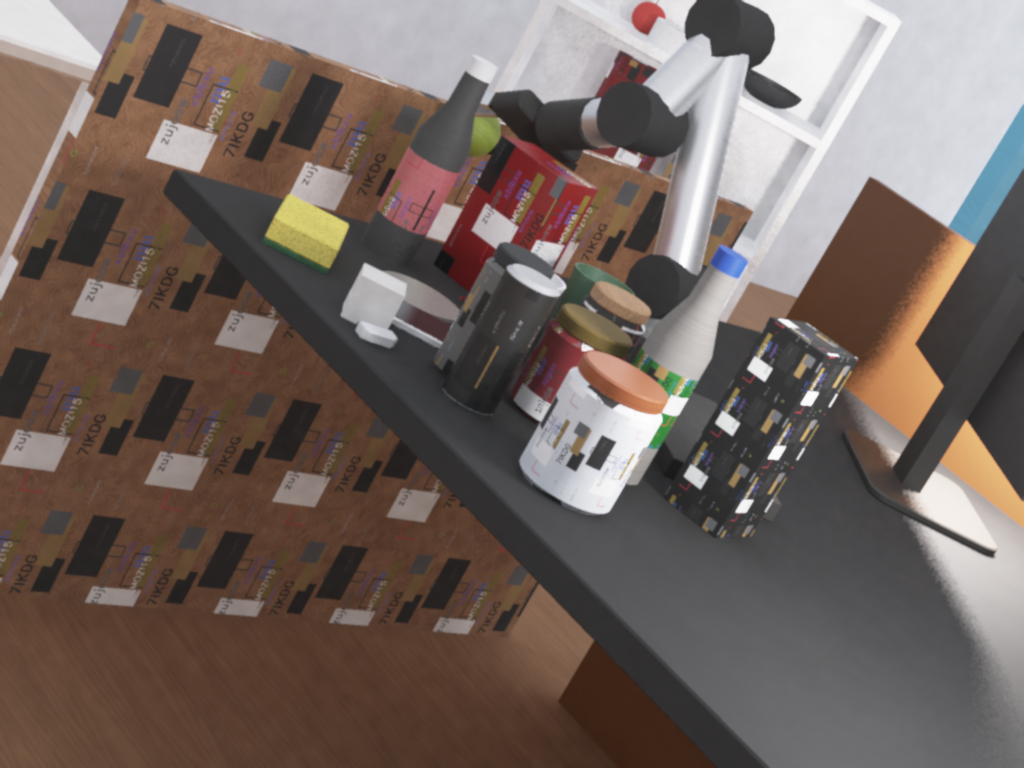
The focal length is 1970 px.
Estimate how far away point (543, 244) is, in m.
2.107
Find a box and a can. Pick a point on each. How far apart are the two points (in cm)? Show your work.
Box: at (516, 210), depth: about 210.9 cm
Can: at (500, 340), depth: about 174.7 cm
Offset in the image plane: about 14.8 cm
Depth offset = 210.9 - 174.7 = 36.2 cm
Distance = sqrt(offset in the image plane^2 + depth offset^2) = sqrt(14.8^2 + 36.2^2) = 39.1 cm
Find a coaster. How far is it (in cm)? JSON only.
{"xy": [427, 298], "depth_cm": 202.2}
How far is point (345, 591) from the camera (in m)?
2.773
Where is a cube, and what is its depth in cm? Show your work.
Location: (374, 298)
Edges: (363, 321), (387, 274)
Span in the image = sqrt((387 - 363)^2 + (321 - 274)^2) = 53 px
Actual span: about 5.0 cm
Distance = focal length * actual span / span in the image = 1970 * 5.0 / 53 = 185.8 cm
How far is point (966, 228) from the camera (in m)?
4.513
